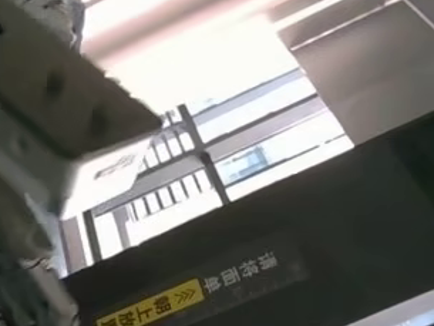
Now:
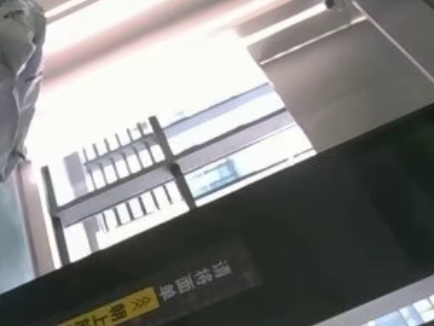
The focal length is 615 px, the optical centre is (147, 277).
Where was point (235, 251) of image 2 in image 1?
[281, 243]
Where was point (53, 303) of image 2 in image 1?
[96, 296]
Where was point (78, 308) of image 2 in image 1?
[122, 301]
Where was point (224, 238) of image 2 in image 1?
[269, 230]
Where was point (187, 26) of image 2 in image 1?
[216, 12]
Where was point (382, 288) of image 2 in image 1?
out of view
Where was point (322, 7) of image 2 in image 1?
out of view
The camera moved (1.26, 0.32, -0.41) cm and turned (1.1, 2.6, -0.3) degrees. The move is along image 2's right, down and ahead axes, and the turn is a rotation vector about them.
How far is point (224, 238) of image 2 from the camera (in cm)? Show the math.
Same point in image 1: (269, 230)
Lens distortion: small
Without the rotation = (269, 230) rotated by (-1.1, -2.6, 0.3) degrees = (240, 243)
Shift in x = 240 - 224 = 16 px
Pixels from centre = 240 - 147 = 93 px
Depth = (focal length * move right - pixels from centre * move ahead) / shift = (615 * 1.26 - 93 * (-0.41)) / 16 = (774.9 - (-38.13)) / 16 = 813.03 / 16 = 50.8 cm
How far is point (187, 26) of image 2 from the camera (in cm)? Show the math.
Same point in image 1: (216, 12)
Lens distortion: small
Without the rotation = (216, 12) rotated by (-1.1, -2.6, 0.3) degrees = (189, 27)
Shift in x = 189 - 187 = 2 px, too small to triangulate
Depth ≈ 398.0 cm
